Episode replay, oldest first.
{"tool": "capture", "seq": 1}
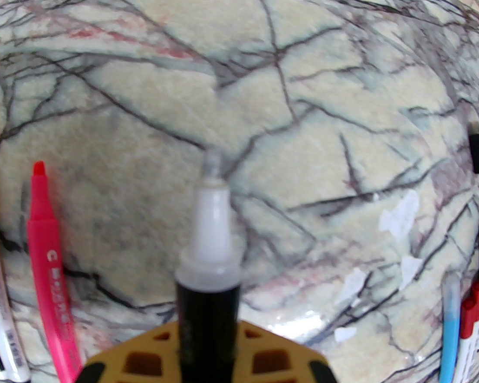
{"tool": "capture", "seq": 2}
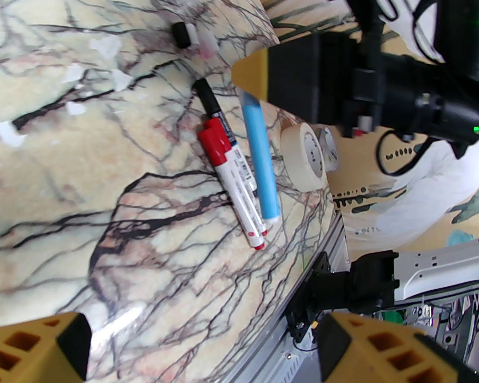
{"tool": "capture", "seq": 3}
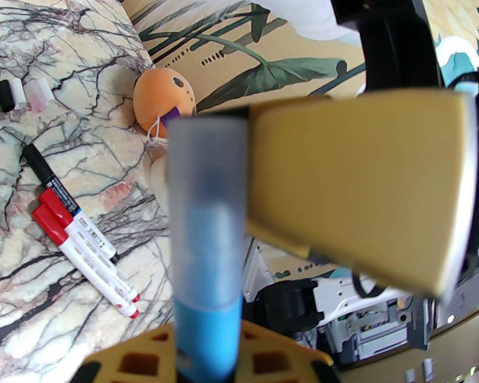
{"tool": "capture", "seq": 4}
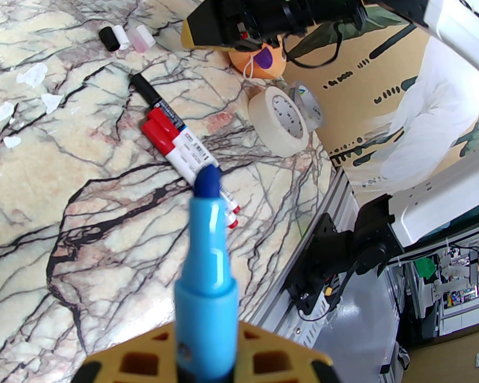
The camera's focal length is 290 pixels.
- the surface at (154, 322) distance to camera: 0.220 m
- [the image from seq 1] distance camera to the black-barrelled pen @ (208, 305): 0.054 m
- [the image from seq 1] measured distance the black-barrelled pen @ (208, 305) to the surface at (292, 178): 0.089 m
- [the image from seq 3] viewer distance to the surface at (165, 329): 0.079 m
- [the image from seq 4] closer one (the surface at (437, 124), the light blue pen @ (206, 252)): The light blue pen @ (206, 252)
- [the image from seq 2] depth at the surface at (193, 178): 0.268 m
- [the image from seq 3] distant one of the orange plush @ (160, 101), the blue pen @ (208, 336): The orange plush
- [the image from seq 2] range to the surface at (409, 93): 0.154 m
